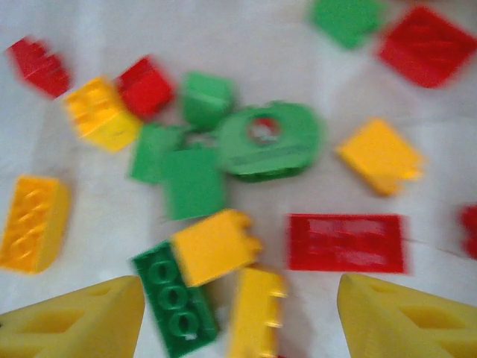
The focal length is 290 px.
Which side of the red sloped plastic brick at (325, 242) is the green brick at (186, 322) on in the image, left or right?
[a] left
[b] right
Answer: a
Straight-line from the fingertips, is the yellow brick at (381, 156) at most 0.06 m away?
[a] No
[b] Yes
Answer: a
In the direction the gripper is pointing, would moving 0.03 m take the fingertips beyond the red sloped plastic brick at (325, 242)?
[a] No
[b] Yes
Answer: a
